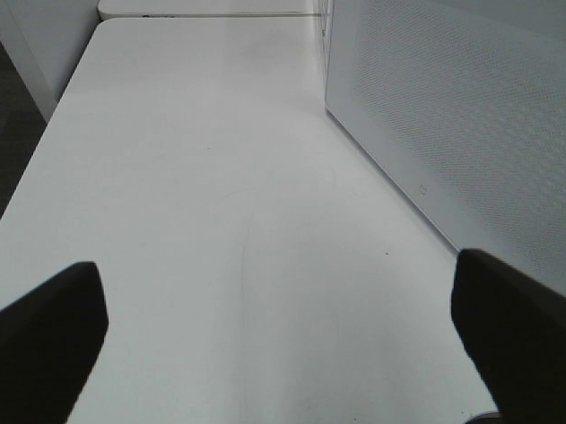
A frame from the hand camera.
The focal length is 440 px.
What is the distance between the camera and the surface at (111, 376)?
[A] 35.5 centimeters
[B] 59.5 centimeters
[A]
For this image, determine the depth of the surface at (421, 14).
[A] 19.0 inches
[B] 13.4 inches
[B]
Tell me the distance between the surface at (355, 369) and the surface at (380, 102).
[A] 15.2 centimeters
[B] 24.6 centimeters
[B]
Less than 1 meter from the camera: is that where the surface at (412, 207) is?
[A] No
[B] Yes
[B]
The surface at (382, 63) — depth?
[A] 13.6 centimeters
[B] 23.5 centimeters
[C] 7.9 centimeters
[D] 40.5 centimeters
[D]
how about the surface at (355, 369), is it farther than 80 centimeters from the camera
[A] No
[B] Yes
[A]
